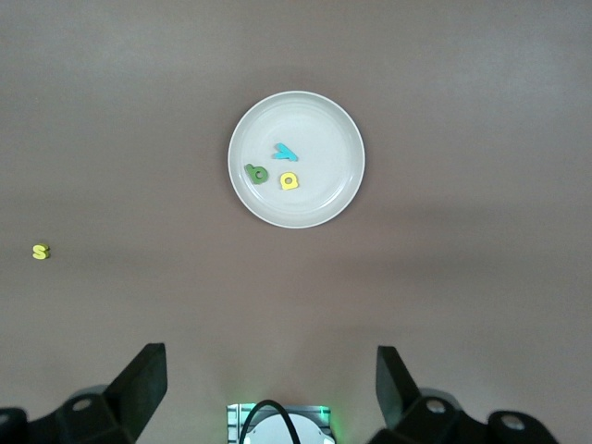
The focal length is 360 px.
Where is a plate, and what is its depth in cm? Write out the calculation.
Location: (297, 159)
Endpoints: (228, 165), (364, 154)
Size in pixels = √((364 − 228)² + (165 − 154)²) = 136 px
Actual size ≈ 19.7 cm
Depth = focal length × actual size ÷ size in pixels = 360 × 19.7 ÷ 136 = 52.1 cm
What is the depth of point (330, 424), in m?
0.688
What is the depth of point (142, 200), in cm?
55.5
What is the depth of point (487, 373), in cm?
65.7
